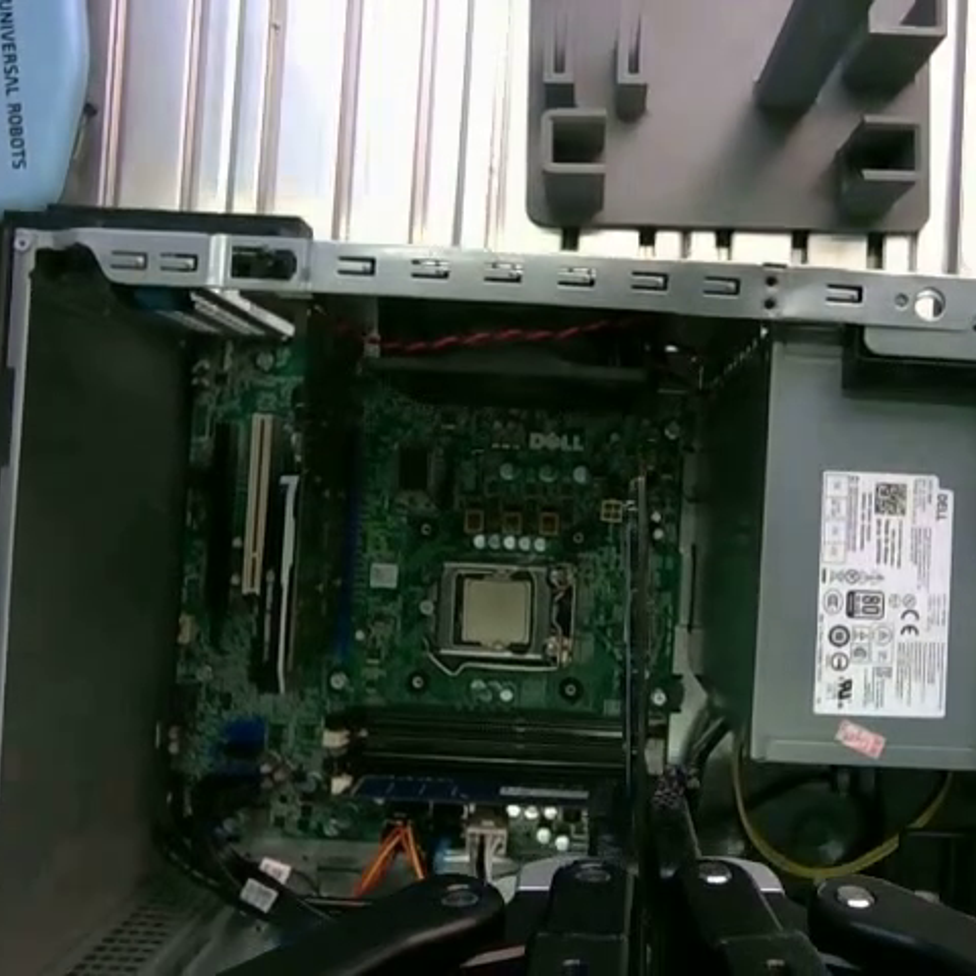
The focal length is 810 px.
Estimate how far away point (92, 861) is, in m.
0.33
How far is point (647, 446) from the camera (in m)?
0.40
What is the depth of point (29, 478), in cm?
26.3
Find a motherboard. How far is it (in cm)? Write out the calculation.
Location: (411, 560)
Edges: (184, 576), (677, 604)
Size in pixels = √((677 - 184)² + (604 - 576)²) = 494 px
Physical size ≈ 24.3 cm
Distance = focal length · physical size / size in pixels = 810 · 24.3 / 494 = 39.8 cm
